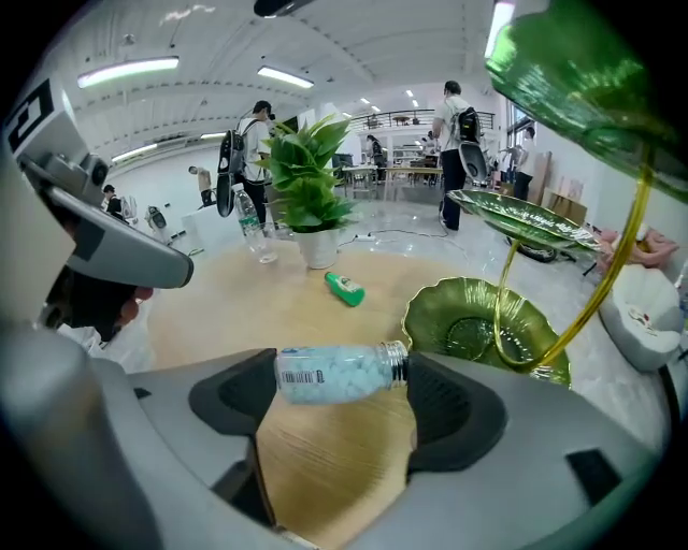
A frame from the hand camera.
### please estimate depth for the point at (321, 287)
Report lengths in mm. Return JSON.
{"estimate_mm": 332}

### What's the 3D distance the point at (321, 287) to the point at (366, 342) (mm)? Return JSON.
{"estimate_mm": 153}

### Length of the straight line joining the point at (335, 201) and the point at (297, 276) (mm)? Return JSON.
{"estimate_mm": 192}

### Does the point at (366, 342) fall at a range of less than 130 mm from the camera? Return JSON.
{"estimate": false}

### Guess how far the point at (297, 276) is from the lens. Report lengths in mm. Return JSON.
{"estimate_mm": 376}

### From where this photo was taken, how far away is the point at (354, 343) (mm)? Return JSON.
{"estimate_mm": 218}

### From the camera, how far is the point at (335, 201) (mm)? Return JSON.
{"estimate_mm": 328}

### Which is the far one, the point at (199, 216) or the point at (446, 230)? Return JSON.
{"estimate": "point at (199, 216)"}

